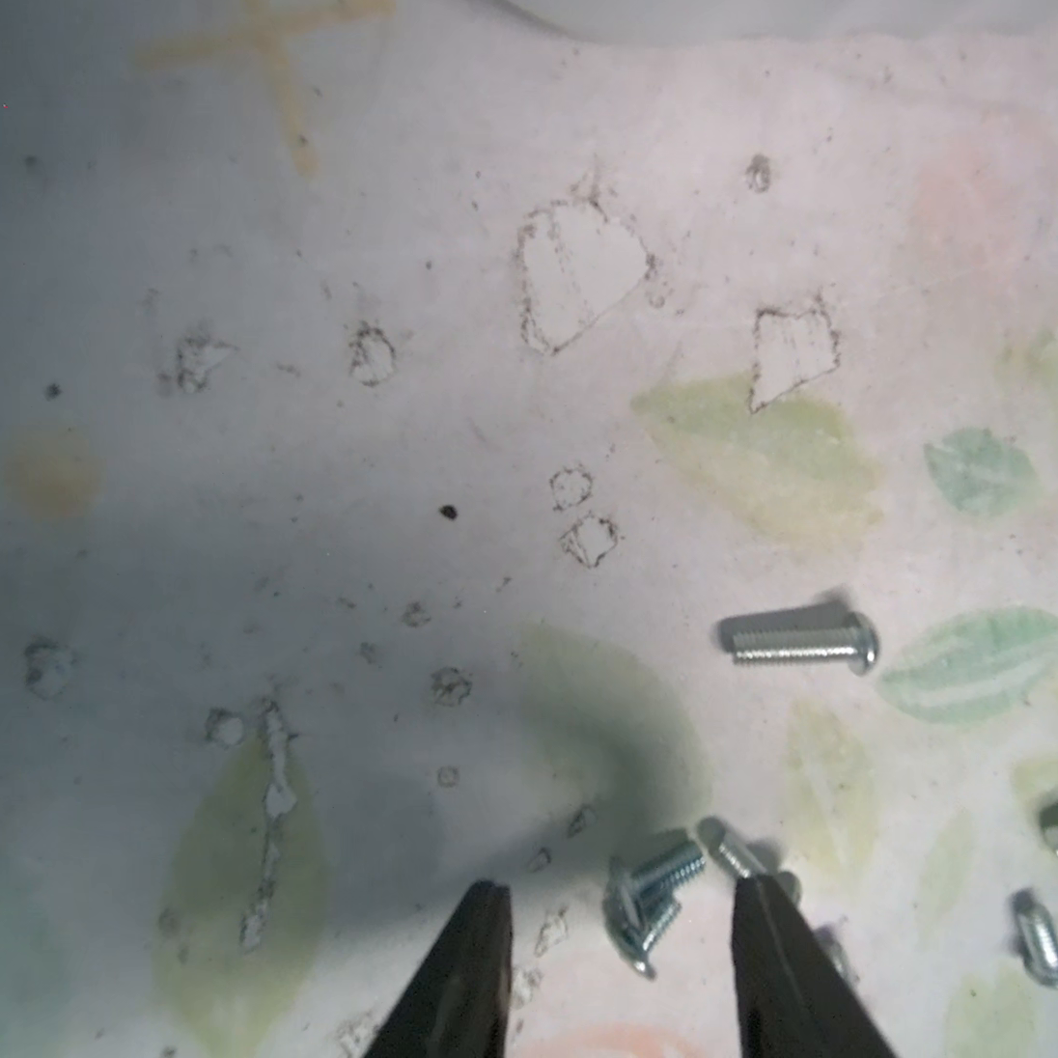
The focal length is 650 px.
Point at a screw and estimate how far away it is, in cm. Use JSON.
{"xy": [776, 645], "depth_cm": 10.6}
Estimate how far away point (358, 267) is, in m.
0.09
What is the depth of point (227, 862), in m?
0.10
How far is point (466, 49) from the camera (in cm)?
8.9
